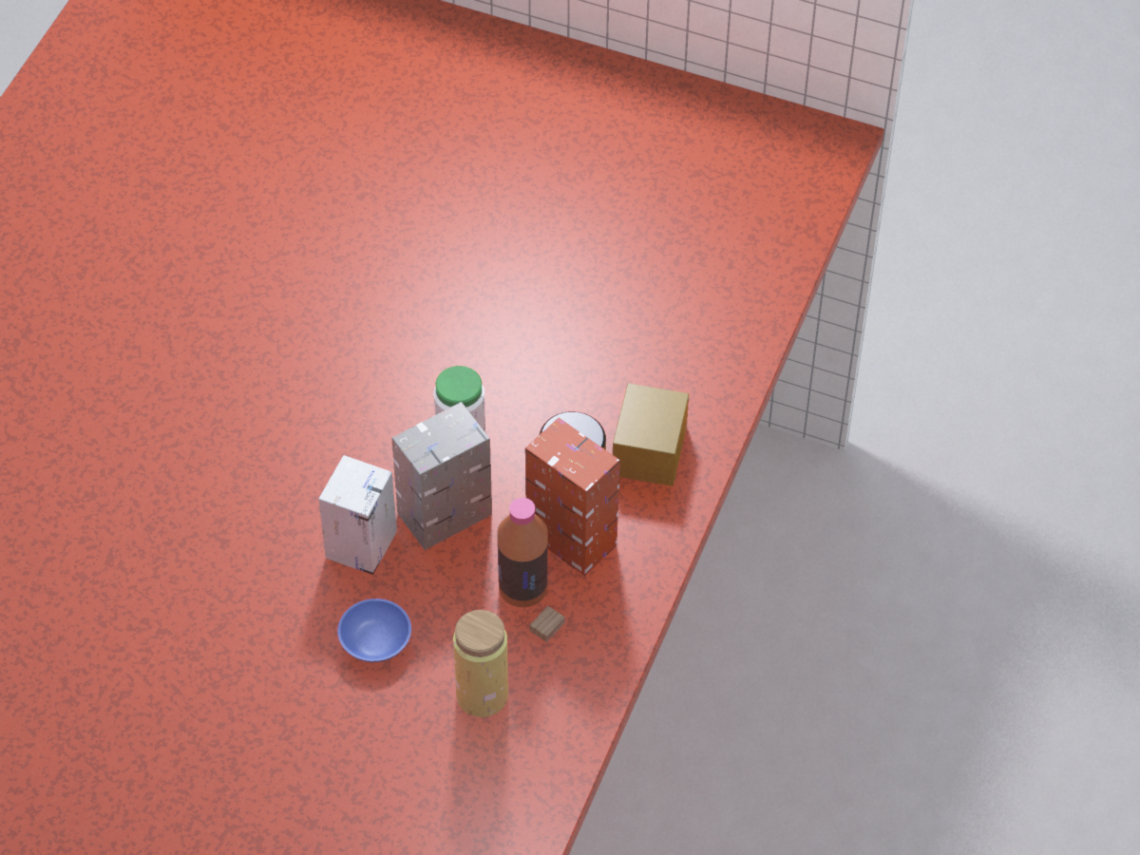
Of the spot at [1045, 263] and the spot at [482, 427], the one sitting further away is the spot at [1045, 263].
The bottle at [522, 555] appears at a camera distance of 3.27m.
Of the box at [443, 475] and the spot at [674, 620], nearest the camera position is the box at [443, 475].
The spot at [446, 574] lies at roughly 3.39m from the camera.
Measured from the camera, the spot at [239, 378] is 3.56m away.
